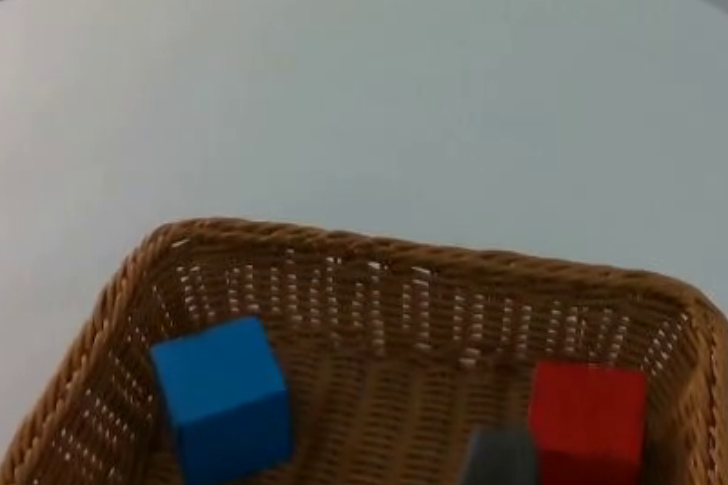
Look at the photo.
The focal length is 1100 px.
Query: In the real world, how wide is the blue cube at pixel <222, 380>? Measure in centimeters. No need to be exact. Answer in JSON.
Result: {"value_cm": 5}
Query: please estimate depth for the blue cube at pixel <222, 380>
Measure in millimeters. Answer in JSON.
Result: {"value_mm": 491}
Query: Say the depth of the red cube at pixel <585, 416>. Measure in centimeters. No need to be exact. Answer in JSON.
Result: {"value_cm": 48}
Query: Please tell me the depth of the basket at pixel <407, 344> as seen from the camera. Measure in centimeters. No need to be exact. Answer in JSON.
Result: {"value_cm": 57}
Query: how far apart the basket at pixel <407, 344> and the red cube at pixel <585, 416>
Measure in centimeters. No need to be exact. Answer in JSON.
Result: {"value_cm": 12}
